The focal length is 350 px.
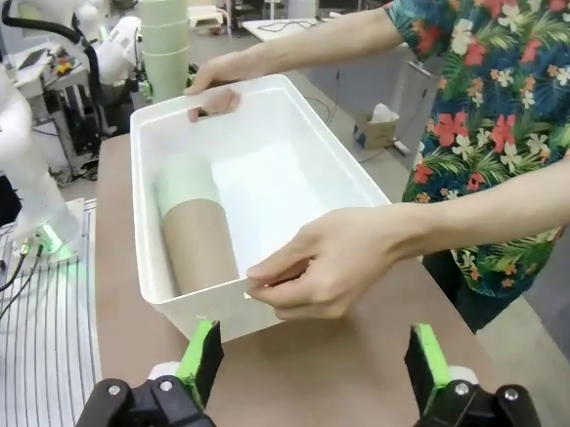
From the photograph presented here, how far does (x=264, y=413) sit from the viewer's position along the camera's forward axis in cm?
43.9

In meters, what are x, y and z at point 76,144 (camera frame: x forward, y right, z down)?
(2.278, -1.555, -0.526)

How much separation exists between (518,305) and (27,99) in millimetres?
3324

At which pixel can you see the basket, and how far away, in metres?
(284,161), 0.581 metres

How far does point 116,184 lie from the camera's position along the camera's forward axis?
80.8 centimetres

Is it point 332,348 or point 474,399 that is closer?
point 474,399

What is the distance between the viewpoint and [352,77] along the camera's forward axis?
3.608 meters

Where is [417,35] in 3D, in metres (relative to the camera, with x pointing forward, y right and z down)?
(0.536, 0.233, -0.316)

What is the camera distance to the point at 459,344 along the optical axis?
1.674 feet

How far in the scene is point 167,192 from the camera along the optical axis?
479 millimetres

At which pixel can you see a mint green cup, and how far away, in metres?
[183,186], 0.481 metres

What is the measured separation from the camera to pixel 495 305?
66.7 centimetres

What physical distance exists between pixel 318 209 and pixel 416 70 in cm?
417.6

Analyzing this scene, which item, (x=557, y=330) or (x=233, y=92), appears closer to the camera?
(x=233, y=92)

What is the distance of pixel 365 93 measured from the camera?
3302mm

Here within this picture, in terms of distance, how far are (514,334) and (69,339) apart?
73.18 inches

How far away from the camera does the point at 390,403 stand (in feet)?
1.466

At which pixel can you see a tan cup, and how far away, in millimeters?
(199, 245), 415 millimeters

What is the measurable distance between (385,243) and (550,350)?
1.802m

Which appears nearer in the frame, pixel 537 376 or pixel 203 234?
pixel 203 234
